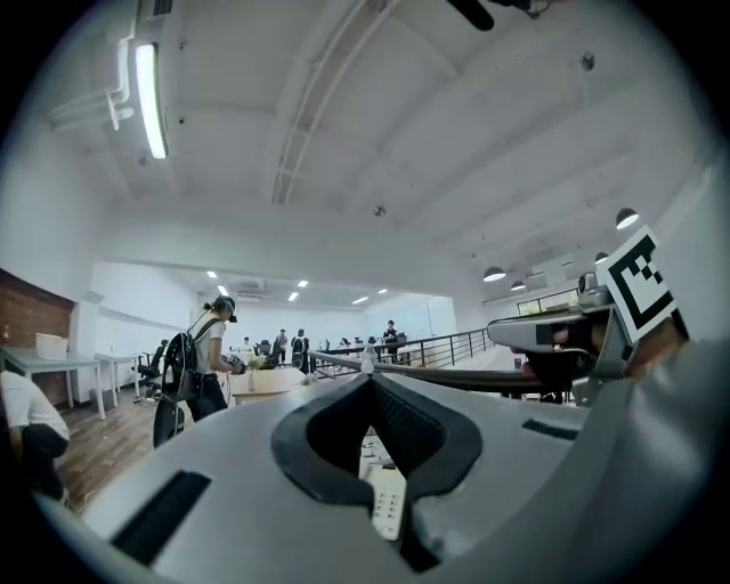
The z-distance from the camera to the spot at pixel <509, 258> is 5.4 m.
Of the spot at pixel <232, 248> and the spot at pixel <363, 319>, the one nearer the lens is the spot at pixel <232, 248>.
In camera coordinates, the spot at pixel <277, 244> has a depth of 2.6 m.
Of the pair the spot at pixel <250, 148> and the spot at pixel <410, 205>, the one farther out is the spot at pixel <410, 205>.
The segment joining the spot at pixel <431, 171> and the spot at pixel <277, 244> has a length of 2.9 m.
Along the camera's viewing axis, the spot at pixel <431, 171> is 2.6 m out.
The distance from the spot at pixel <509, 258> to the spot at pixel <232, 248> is 8.2 m.
